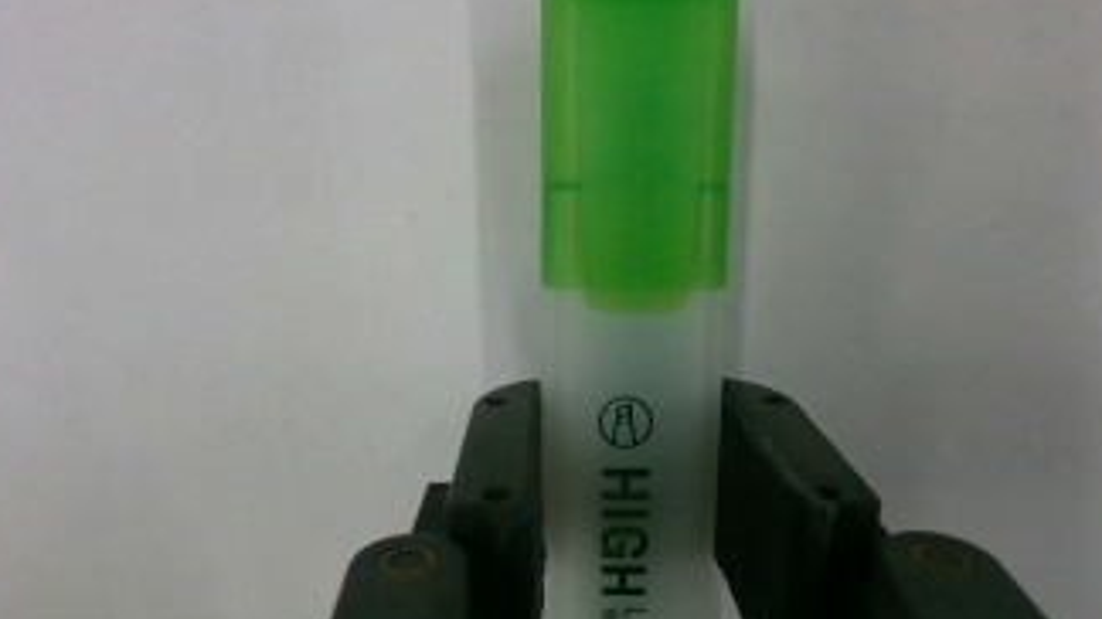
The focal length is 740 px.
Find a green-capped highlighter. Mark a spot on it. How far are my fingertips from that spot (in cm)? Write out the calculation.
Where the fingertips would meet: pixel (631, 440), depth ≈ 11.4 cm
Green-capped highlighter: pixel (641, 39), depth ≈ 7.6 cm
Forward = object depth − fingertip depth = 7.6 − 11.4 = -3.8 cm
Right of the fingertips ≈ -0.2 cm
Down from the fingertips ≈ -4.4 cm
Straight-line distance = √(forward² + right² + down²) = √((-3.8)² + (-0.2)² + (-4.4)²) = 5.8 cm
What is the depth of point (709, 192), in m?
0.08
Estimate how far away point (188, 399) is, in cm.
12.5
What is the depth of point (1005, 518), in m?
0.12
